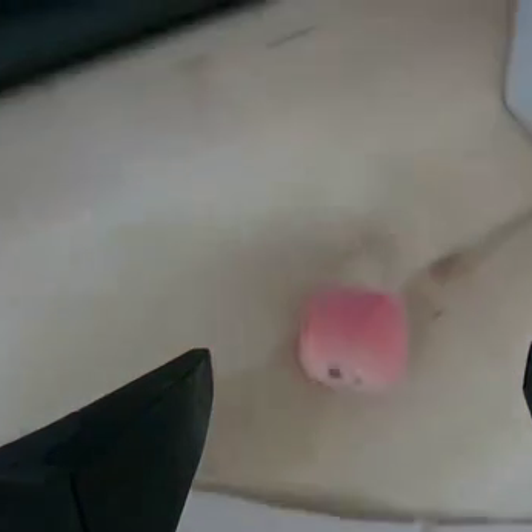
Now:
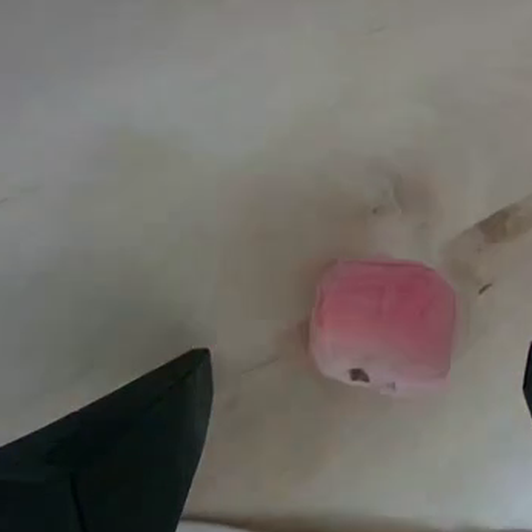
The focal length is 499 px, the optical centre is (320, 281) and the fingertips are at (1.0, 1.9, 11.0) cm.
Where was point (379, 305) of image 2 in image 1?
[351, 321]
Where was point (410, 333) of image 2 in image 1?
[372, 340]
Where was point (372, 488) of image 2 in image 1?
[352, 471]
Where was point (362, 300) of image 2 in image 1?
[338, 318]
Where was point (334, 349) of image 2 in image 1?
[316, 355]
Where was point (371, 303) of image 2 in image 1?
[345, 320]
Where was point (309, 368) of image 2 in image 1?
[298, 372]
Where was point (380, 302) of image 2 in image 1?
[353, 319]
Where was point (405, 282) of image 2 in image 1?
[373, 305]
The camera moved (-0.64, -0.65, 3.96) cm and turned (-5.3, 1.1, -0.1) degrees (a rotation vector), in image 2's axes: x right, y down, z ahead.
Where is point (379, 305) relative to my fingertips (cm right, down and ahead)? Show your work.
In image 1: (351, 321)
Lens distortion: small
Without the rotation = (351, 321) rotated by (5.3, -1.1, 0.1) degrees = (341, 275)
Shift in x = 341 - 379 = -38 px
Pixels from centre = 341 - 320 = 21 px
Depth = (focal length * move right - pixels from centre * move ahead) / shift = (499 * (-0.64) - 21 * 3.96) / (-38) = (-319.36 - 83.16) / (-38) = -402.52 / (-38) = 10.6 cm
Right of the camera = (x - centre x) * depth / focal length = (379 - 320) * 10.6 / 499 = 1.3 cm
Down from the camera = (y - centre y) * depth / focal length = (305 - 281) * 10.6 / 499 = 0.5 cm
Offset = (right, down, depth) - fingertips = (1.3, 0.5, 10.6) - (1.0, 1.9, 11.0) = (0.3, -1.4, -0.4) cm
Between the fingers? maybe
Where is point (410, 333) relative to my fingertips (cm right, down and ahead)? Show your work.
In image 1: (372, 340)
Lens distortion: small
Without the rotation = (372, 340) rotated by (5.3, -1.1, 0.1) degrees = (362, 294)
Shift in x = 362 - 410 = -48 px
Pixels from centre = 362 - 320 = 42 px
Depth = (focal length * move right - pixels from centre * move ahead) / shift = (499 * (-0.64) - 42 * 3.96) / (-48) = (-319.36 - 166.32) / (-48) = -485.68 / (-48) = 10.1 cm
Right of the camera = (x - centre x) * depth / focal length = (410 - 320) * 10.1 / 499 = 1.8 cm
Down from the camera = (y - centre y) * depth / focal length = (333 - 281) * 10.1 / 499 = 1.1 cm
Offset = (right, down, depth) - fingertips = (1.8, 1.1, 10.1) - (1.0, 1.9, 11.0) = (0.8, -0.8, -0.9) cm
Between the fingers? maybe
